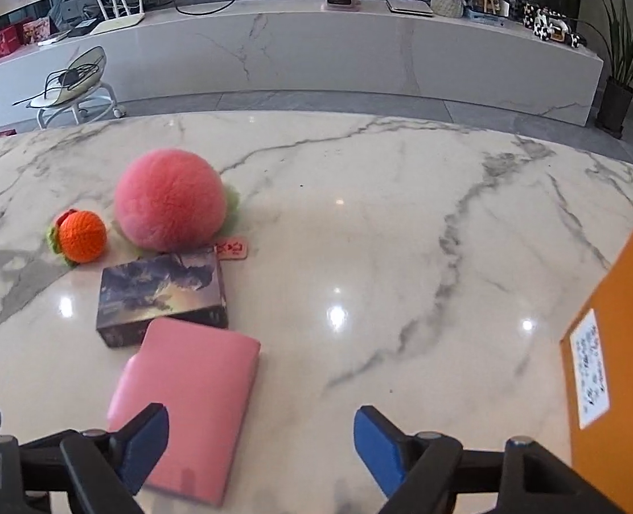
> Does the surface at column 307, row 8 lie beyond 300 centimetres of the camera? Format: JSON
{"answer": false}
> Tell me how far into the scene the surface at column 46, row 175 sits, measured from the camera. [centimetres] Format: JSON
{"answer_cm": 42.0}
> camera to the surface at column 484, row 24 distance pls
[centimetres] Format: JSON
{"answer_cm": 124.6}
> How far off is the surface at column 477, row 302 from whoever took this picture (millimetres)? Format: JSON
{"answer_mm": 295}
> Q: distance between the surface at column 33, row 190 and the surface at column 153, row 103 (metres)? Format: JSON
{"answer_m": 1.180}
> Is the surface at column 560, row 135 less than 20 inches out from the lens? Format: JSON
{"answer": false}
